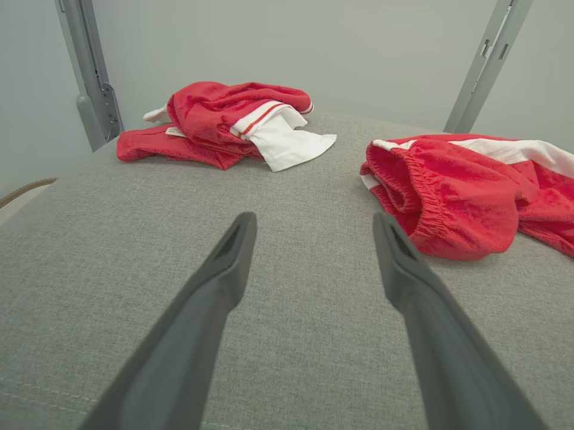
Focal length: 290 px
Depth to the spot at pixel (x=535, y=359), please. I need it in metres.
approximately 0.197 metres
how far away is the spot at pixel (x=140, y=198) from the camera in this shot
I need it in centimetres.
approximately 28.3 centimetres
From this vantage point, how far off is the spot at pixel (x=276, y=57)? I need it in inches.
approximately 29.3 inches
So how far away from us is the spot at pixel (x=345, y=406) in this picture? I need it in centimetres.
approximately 18.0 centimetres
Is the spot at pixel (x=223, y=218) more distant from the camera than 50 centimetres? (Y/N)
N
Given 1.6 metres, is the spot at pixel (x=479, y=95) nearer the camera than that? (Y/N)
Y
